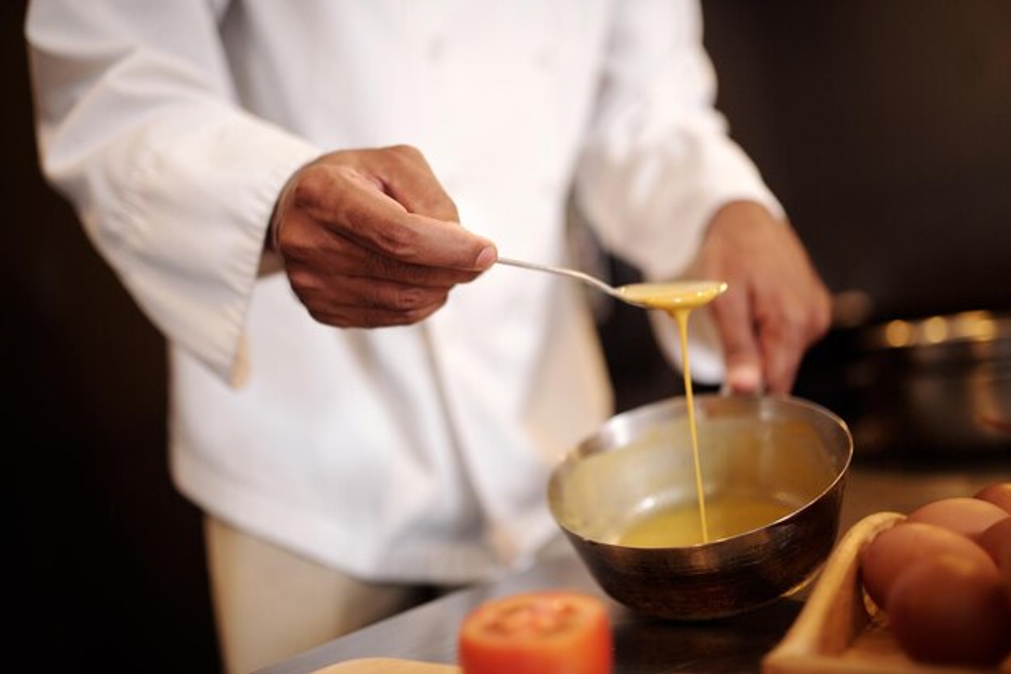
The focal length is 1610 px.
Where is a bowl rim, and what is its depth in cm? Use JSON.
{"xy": [666, 412], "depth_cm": 77.2}
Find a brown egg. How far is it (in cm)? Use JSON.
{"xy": [911, 551], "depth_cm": 61.2}
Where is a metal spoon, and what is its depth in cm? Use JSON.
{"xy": [638, 290], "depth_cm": 77.5}
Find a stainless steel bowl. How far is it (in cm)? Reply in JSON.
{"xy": [729, 464], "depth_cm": 76.7}
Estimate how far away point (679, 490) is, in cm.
76.9
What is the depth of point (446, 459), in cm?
90.7
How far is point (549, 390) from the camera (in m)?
0.97
